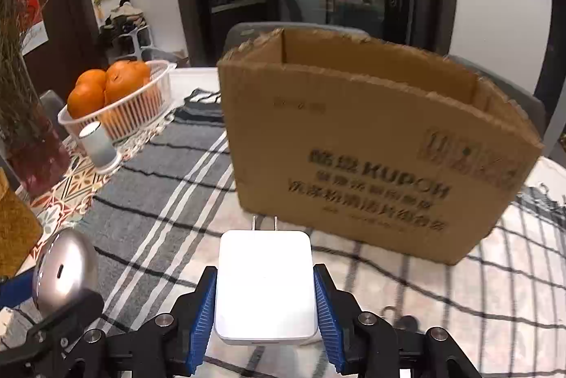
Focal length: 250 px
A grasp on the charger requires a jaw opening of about 4 cm.
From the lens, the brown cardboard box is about 14 cm away.
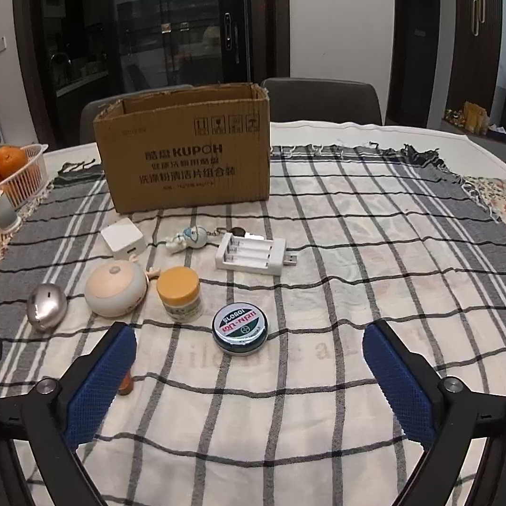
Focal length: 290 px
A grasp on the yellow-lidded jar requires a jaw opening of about 4 cm.
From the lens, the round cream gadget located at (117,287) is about 27 cm away.
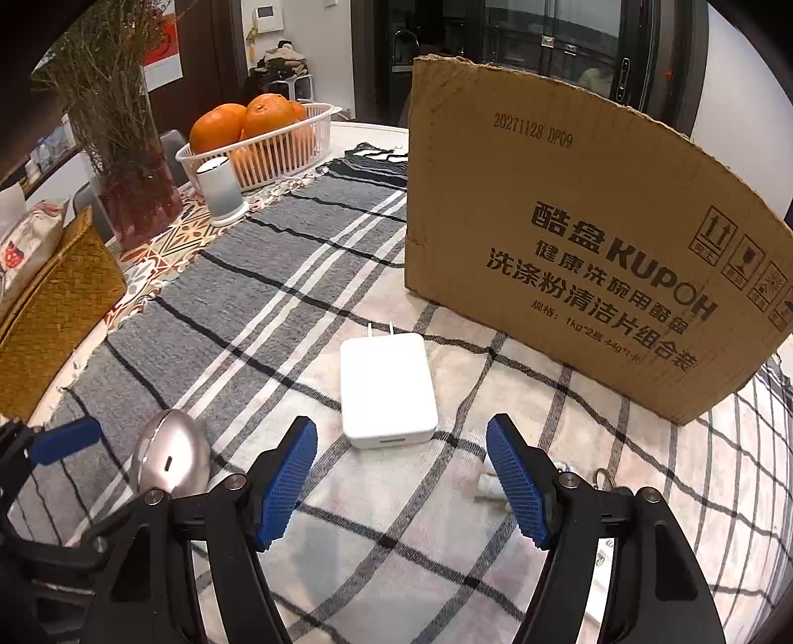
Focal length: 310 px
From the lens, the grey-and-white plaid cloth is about 12 cm away.
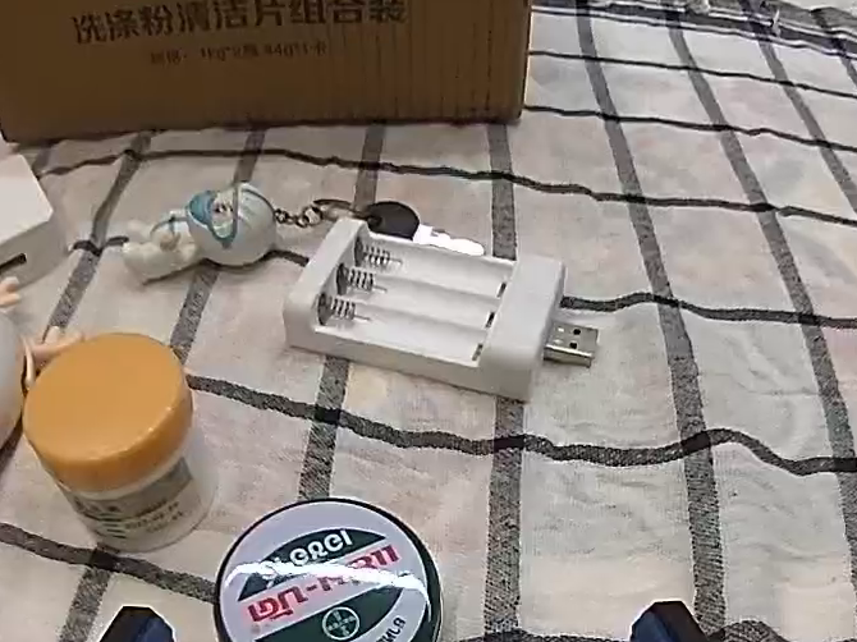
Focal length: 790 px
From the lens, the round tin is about 16 cm away.
